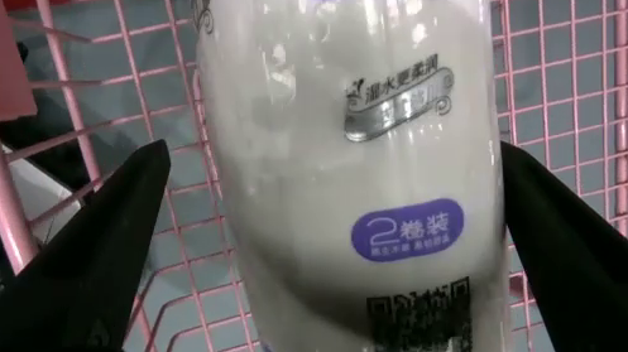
### If I'm looking through this camera, how far away is pixel (126,104)?
A) 156.7 centimetres
B) 77.3 centimetres
B

### Determine whether pixel (5,80) is positioned farther from the camera than pixel (105,72).
A) Yes
B) No
B

### Let me know the depth of pixel (75,159).
A) 119.9 centimetres
B) 73.8 centimetres
B

### please estimate depth for pixel (5,86)
A) 6.0 centimetres
B) 11.6 centimetres
C) 22.7 centimetres
B

### Depth of pixel (120,140) from the viewer?
A) 120.2 centimetres
B) 79.0 centimetres
C) 182.7 centimetres
B

### Please report the distance between the lens and pixel (85,62).
A) 51.0 centimetres
B) 108.5 centimetres
C) 74.4 centimetres
C

### How much is the distance from pixel (5,86) to pixel (105,72)?
A) 340.1 centimetres
B) 203.1 centimetres
C) 121.4 centimetres
D) 72.5 centimetres
D

